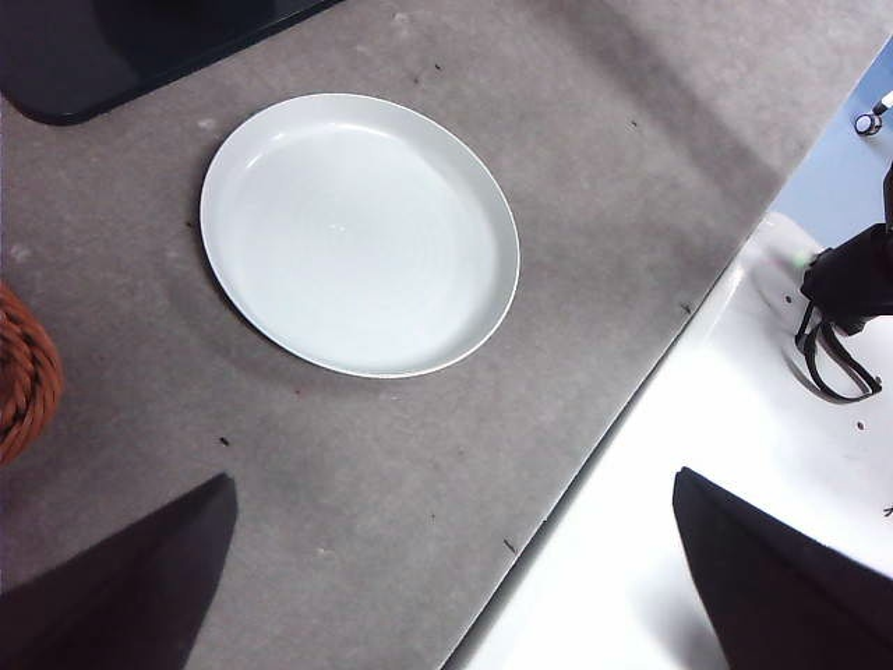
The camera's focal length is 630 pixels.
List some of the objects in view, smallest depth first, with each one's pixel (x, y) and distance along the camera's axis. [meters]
brown wicker basket: [31, 378]; 0.239 m
black tray: [62, 62]; 0.352 m
white plate: [359, 235]; 0.382 m

